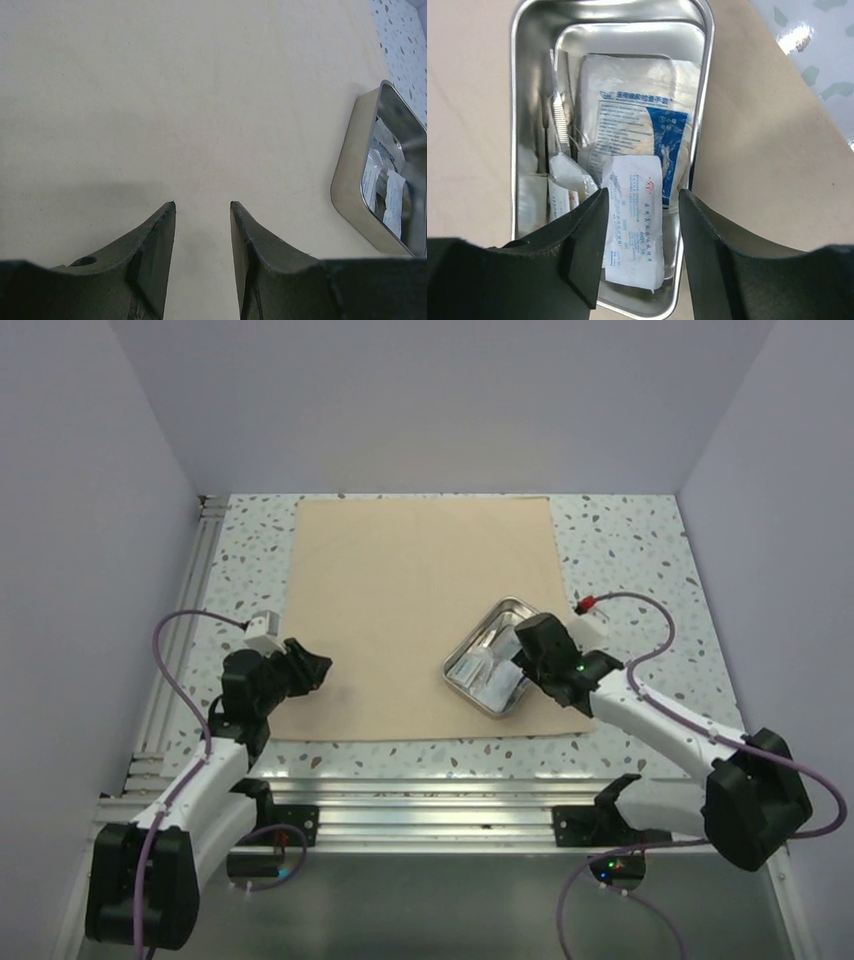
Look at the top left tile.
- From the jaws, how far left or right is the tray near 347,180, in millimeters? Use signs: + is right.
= 169
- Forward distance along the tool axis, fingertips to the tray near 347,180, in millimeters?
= 114
